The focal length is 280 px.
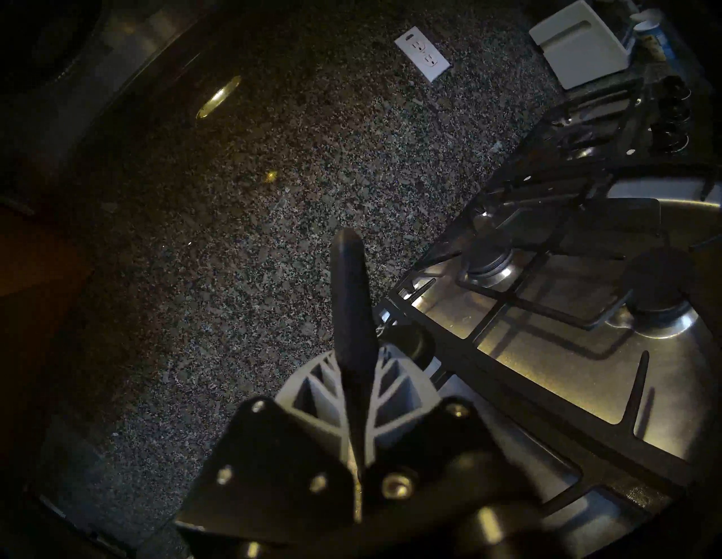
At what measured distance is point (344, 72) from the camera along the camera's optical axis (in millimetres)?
479

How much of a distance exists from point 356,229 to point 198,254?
0.295 metres

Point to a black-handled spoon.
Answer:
(349,304)

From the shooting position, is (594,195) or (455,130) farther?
(455,130)

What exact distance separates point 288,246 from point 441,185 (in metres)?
0.339

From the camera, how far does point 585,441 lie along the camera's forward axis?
13.3cm

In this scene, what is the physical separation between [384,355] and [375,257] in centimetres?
44.8

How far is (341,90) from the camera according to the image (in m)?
0.484

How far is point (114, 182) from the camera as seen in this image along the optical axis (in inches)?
16.34

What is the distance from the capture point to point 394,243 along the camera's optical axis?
1.830 ft

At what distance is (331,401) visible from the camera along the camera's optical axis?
86 mm

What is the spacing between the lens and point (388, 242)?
554mm

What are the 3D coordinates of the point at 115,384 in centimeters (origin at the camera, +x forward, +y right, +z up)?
(46.7, -48.3, -21.5)

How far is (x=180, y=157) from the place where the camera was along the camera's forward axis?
0.439m

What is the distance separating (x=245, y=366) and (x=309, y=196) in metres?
0.353

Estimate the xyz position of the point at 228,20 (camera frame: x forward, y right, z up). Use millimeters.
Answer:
(401, -233, 468)

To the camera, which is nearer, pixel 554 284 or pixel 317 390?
pixel 317 390

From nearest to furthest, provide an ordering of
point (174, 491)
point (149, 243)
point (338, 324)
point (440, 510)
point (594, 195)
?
point (440, 510) < point (338, 324) < point (594, 195) < point (149, 243) < point (174, 491)
